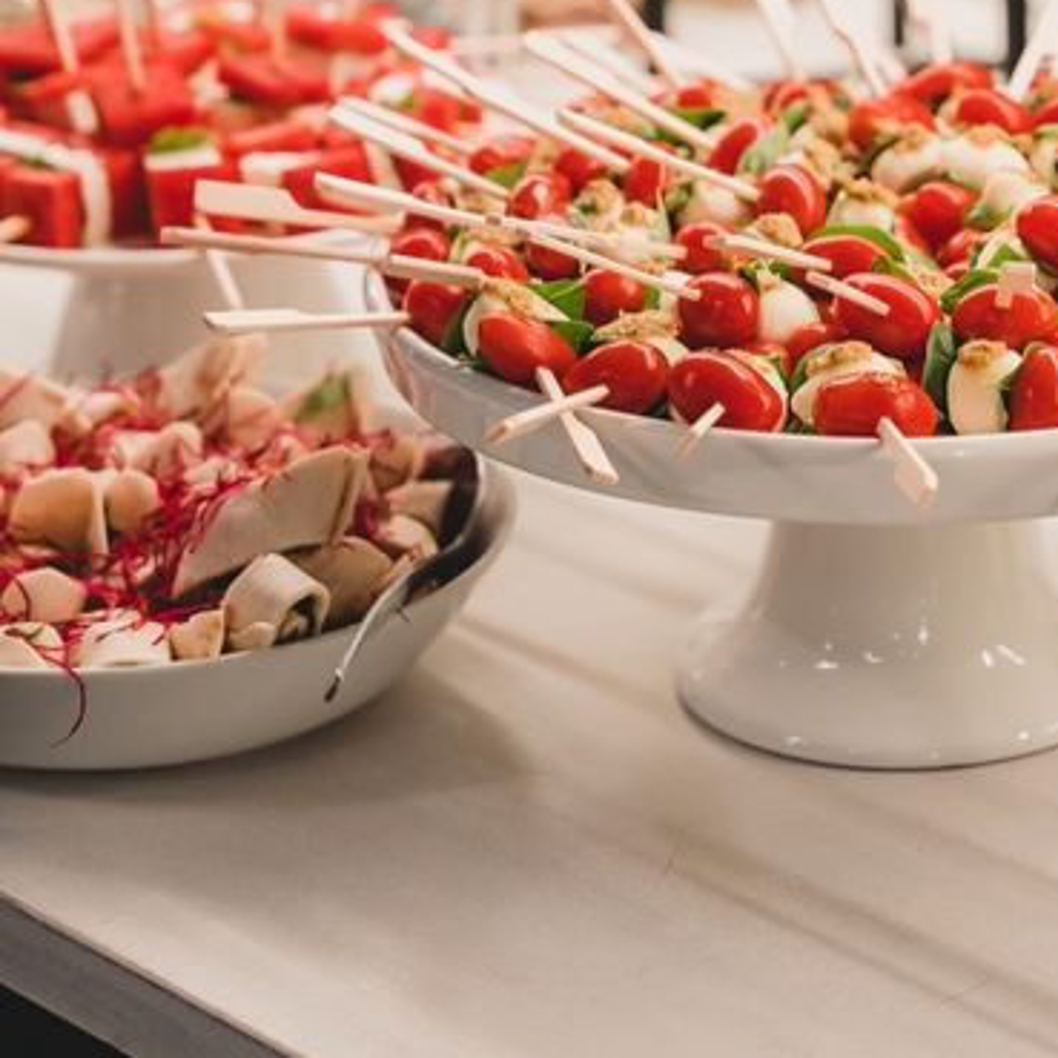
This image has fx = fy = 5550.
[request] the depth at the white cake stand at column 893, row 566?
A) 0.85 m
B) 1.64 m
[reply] B
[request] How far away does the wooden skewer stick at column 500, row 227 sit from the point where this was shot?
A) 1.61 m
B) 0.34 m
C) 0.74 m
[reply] A
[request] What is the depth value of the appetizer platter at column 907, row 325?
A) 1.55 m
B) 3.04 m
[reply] A
